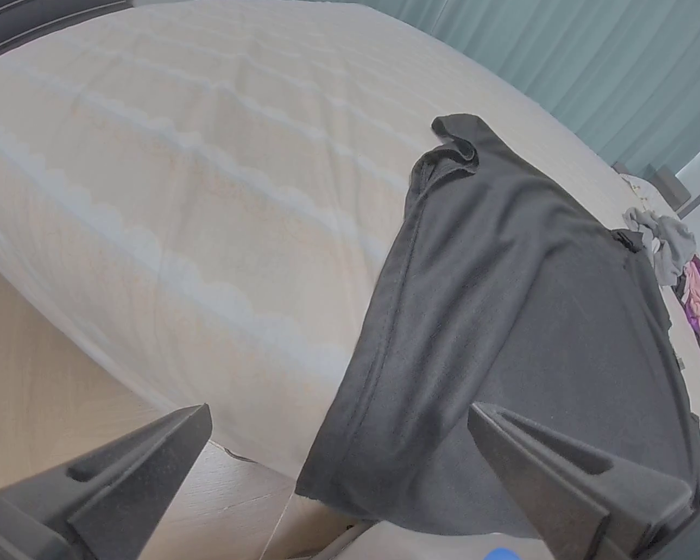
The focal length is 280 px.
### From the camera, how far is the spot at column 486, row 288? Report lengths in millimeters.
About 174 mm.

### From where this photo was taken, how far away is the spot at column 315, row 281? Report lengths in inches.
About 5.7 in.

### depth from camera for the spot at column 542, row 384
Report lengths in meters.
About 0.152 m.

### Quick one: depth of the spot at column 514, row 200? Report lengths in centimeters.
About 26.1 cm.

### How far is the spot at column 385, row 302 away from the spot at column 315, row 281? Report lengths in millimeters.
About 38 mm.

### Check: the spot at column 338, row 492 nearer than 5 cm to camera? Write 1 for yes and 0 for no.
0

